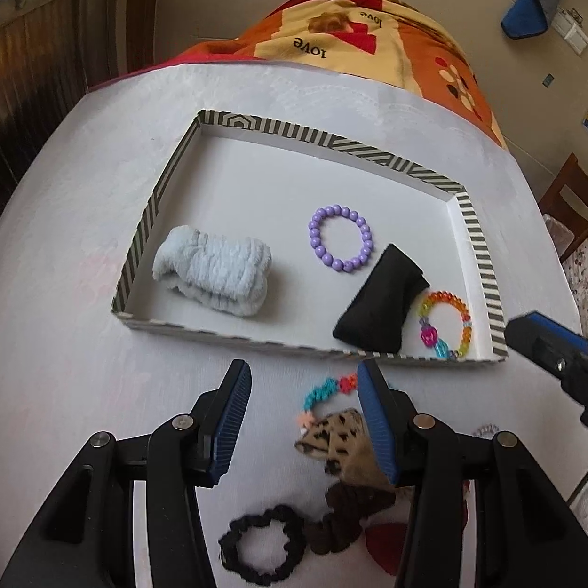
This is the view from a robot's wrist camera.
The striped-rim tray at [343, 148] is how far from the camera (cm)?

That's 29.3 centimeters.

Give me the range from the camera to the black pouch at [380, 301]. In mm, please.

Roughly 207 millimeters from the viewpoint.

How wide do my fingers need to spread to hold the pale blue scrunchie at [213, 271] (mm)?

My estimate is 51 millimeters.

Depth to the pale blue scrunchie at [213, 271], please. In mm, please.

Maybe 179 millimeters.

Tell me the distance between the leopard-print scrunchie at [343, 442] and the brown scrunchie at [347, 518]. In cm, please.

Somewhere around 6.3 centimeters.

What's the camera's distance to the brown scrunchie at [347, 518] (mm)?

Close to 143 millimeters.

